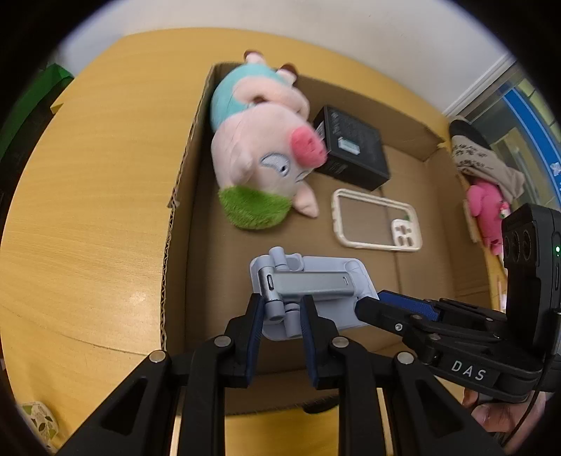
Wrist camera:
(1) Does point [150, 85] sit beyond the 10 cm mark from the camera?
Solution: Yes
(2) Estimate depth: point [117, 176]. In cm, please. Just the number.
Solution: 19.9
(3) Compute the depth of point [270, 167] in camera coordinates. In cm, please. Just the number.
Solution: 16.1
